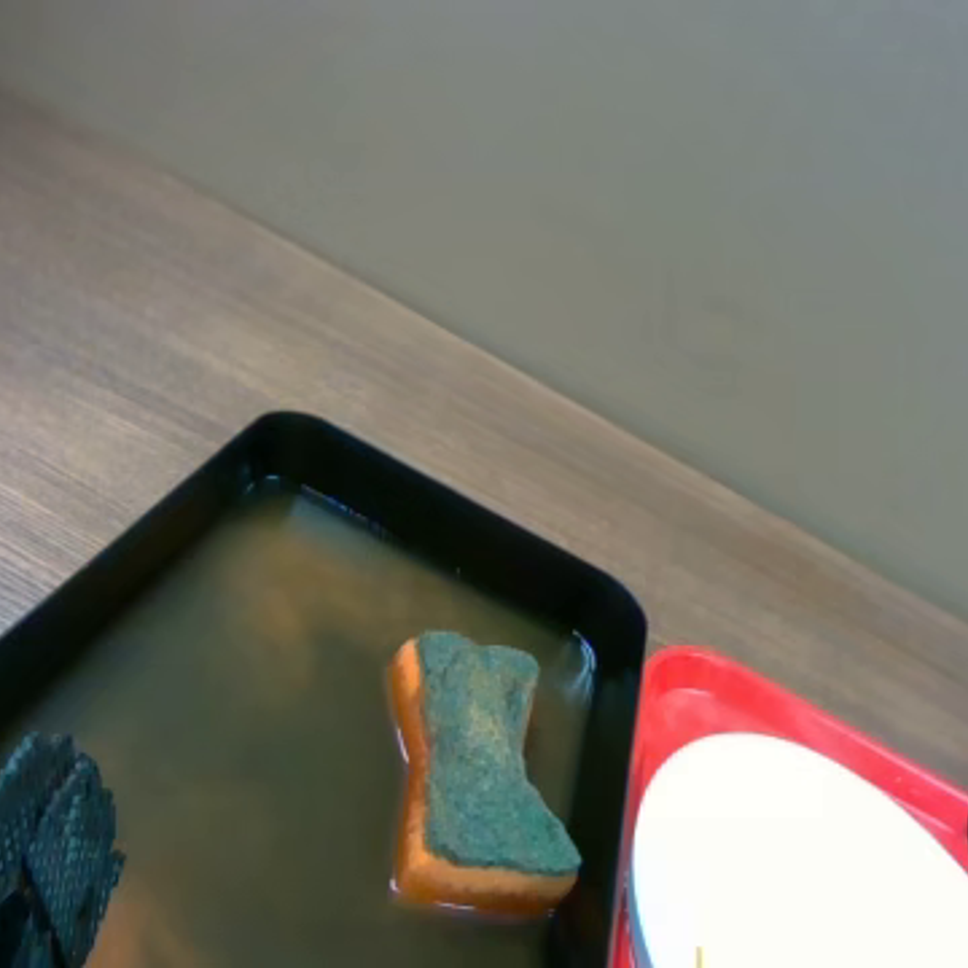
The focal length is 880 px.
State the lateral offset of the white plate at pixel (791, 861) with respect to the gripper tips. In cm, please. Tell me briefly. Something like 10.3cm right.
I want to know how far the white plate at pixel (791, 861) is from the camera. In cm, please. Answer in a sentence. It's 35.5cm away.
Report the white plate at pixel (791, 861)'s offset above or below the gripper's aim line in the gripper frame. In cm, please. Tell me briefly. Should be 22.2cm down.
